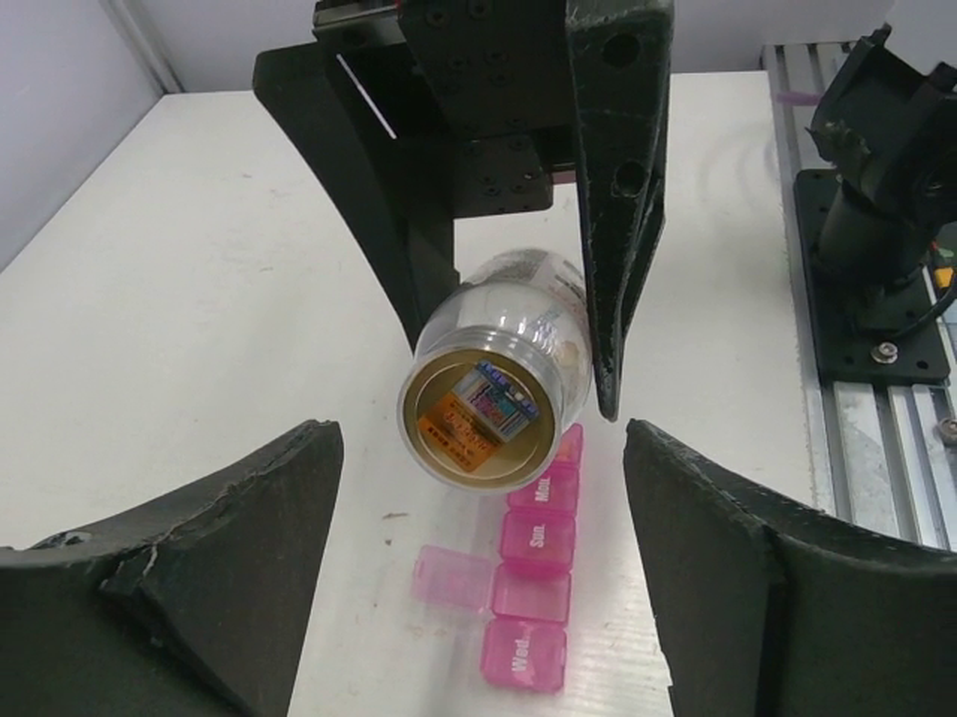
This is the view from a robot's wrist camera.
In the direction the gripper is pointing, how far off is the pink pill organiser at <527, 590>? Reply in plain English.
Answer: The remaining forward travel before the fingers are even with the pink pill organiser at <527, 590> is 1.9 cm.
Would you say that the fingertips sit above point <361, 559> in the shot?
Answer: Yes.
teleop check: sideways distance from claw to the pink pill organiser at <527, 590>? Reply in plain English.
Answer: The side-to-side move that centers the gripper on the pink pill organiser at <527, 590> is 2.4 cm to the right.
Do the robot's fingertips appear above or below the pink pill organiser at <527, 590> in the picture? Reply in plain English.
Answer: In the picture, the robot's fingertips are above the pink pill organiser at <527, 590>.
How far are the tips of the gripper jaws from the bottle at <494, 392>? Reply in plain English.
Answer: The Euclidean distance from the gripper fingertips to the bottle at <494, 392> is 1.9 cm.
